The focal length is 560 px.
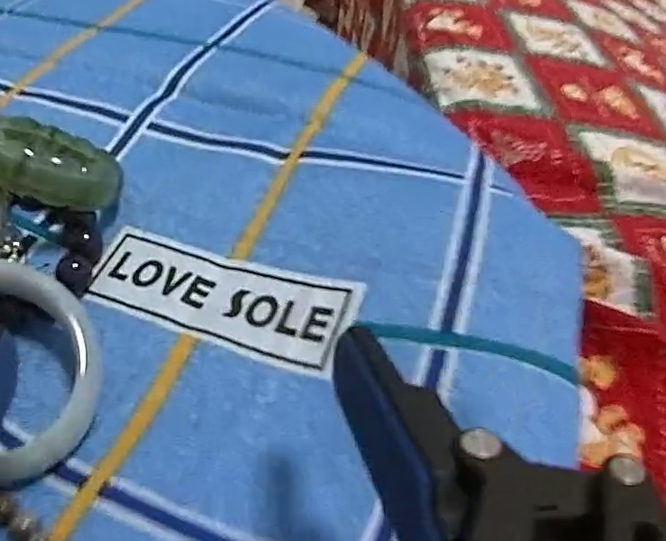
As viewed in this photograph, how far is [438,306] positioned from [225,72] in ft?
0.57

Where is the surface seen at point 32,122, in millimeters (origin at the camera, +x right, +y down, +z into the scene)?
(-122, -60, 197)

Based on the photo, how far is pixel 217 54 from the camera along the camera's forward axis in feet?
0.94

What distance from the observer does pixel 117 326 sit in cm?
17.6

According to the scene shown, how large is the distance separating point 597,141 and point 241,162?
23.8 cm

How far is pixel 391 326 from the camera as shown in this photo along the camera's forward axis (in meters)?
0.18

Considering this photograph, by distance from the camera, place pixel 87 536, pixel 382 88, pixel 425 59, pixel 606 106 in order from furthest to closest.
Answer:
pixel 425 59 > pixel 606 106 > pixel 382 88 > pixel 87 536

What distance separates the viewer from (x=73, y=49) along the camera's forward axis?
11.01 inches

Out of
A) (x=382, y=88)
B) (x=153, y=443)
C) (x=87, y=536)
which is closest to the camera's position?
(x=87, y=536)

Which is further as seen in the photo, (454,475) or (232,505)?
(232,505)

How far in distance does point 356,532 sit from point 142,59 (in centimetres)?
26.0

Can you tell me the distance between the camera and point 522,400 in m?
0.16

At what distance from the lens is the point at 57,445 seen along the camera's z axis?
0.14 metres

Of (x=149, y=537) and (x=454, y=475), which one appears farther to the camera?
(x=149, y=537)

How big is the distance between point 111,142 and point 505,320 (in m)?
0.18

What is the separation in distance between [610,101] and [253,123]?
0.932 feet

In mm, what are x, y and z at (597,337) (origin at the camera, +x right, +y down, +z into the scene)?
(116, 32, 220)

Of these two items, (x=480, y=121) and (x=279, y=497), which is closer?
(x=279, y=497)

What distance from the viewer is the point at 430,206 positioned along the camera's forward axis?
20.9 centimetres

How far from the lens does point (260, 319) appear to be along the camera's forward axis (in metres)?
0.18

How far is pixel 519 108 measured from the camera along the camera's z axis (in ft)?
1.14

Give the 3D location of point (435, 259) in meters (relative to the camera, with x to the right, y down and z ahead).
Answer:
(0.036, -0.003, 0.193)

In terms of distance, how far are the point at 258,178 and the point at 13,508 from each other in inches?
6.21
